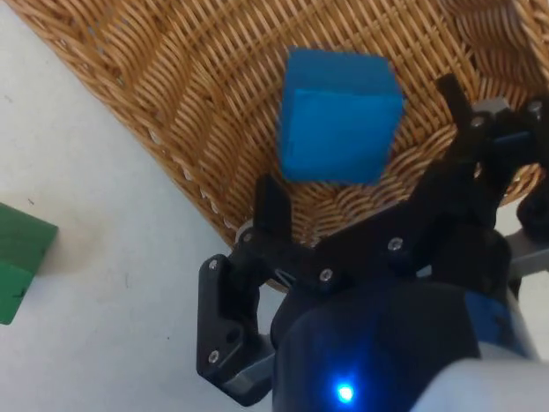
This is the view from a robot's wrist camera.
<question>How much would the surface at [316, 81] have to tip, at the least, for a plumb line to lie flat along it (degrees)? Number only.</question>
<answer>10</answer>
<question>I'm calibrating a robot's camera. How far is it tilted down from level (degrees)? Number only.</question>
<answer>57</answer>
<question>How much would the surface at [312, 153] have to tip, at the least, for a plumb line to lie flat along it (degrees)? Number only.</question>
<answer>78</answer>
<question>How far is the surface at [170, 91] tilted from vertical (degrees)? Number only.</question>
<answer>24</answer>
